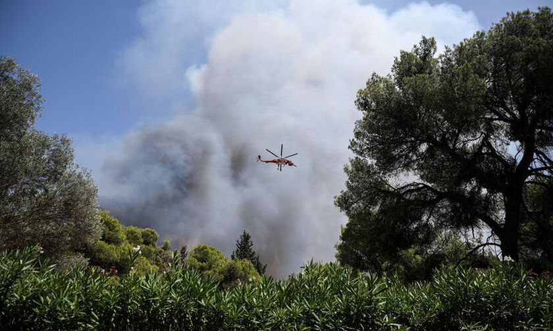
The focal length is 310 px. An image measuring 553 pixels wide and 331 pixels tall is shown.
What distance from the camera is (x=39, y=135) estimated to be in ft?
37.5

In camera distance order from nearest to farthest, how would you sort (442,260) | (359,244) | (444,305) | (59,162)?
(444,305), (59,162), (442,260), (359,244)

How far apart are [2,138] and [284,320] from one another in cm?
1259

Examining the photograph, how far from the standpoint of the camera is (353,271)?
3.94 metres

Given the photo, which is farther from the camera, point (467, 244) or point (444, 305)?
point (467, 244)

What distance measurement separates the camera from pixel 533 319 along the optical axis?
363cm

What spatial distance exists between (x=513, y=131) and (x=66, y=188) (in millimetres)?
19251

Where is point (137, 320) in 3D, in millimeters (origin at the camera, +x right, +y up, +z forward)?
(-1361, -1523, 3000)

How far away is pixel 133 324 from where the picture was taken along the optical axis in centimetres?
298

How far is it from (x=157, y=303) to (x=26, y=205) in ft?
35.4

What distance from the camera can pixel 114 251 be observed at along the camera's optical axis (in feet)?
58.1

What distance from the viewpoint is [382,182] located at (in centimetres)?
1502

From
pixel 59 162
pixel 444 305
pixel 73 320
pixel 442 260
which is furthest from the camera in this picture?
pixel 442 260

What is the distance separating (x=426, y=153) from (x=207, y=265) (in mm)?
30408

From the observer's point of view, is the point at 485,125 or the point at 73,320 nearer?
the point at 73,320

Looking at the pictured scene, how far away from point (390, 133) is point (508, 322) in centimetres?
1122

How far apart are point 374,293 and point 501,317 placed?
5.57 feet

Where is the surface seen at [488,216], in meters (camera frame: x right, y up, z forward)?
(9.72, -2.34, 13.98)

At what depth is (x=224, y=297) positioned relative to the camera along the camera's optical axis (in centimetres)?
320

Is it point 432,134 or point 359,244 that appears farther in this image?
point 359,244

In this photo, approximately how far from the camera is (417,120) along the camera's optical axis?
13.0 meters

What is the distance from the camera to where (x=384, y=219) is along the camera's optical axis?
573 inches

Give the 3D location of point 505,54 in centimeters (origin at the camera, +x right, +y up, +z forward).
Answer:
(975, 473, 1302)
